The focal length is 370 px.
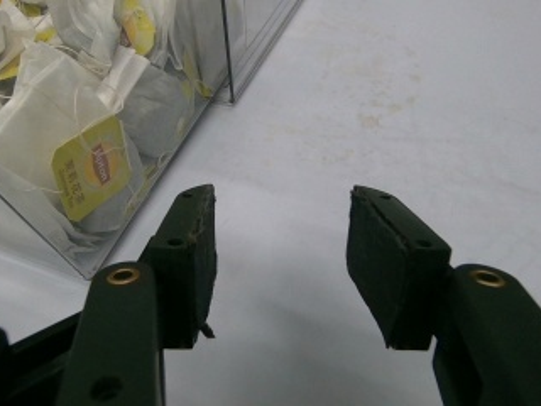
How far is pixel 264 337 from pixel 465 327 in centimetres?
7.5

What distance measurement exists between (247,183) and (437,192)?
8.2 centimetres

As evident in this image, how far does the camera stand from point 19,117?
0.099 m

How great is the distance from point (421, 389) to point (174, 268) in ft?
0.293

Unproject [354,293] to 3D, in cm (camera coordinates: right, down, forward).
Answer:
(3.0, 3.2, 13.3)

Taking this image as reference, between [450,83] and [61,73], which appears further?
[450,83]

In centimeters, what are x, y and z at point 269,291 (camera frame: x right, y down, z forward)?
(0.0, 3.2, 13.4)

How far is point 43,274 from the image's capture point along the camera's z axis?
0.138 m

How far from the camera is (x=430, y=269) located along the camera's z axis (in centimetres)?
7.3

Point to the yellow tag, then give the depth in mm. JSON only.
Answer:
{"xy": [88, 173], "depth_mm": 118}

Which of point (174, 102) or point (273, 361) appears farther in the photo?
point (174, 102)

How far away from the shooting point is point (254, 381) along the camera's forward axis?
115 mm

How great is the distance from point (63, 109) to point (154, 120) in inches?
1.74

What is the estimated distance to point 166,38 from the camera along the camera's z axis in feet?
0.487

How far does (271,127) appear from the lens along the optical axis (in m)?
0.189

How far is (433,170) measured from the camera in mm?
169

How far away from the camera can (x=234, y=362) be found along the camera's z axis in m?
0.119

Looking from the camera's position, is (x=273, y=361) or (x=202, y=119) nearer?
(x=273, y=361)
